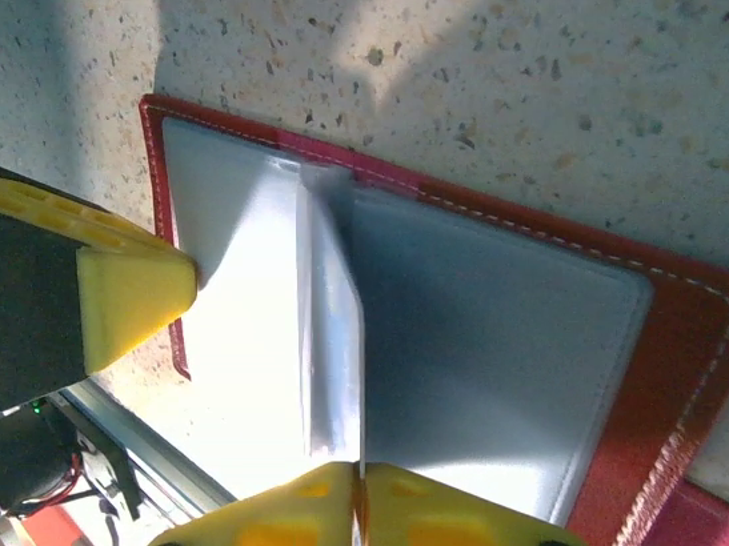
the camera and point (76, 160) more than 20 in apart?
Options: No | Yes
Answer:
No
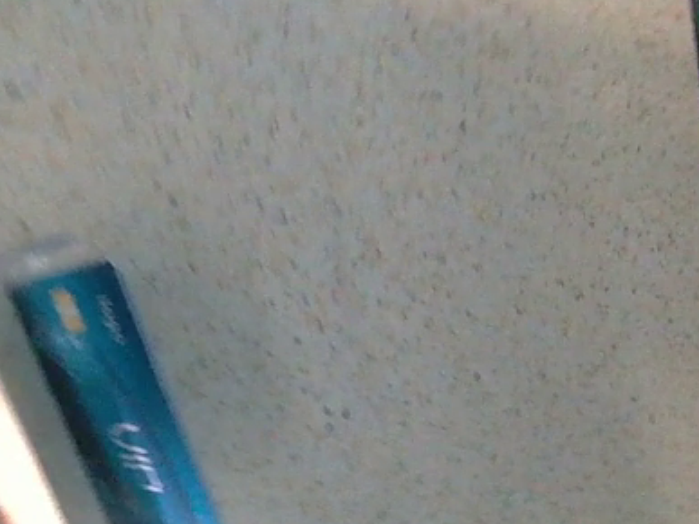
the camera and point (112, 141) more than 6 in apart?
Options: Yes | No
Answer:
Yes
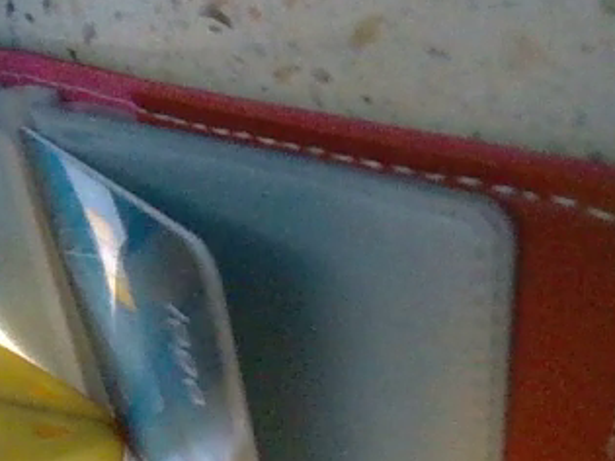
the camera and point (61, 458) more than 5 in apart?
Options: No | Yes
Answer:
No
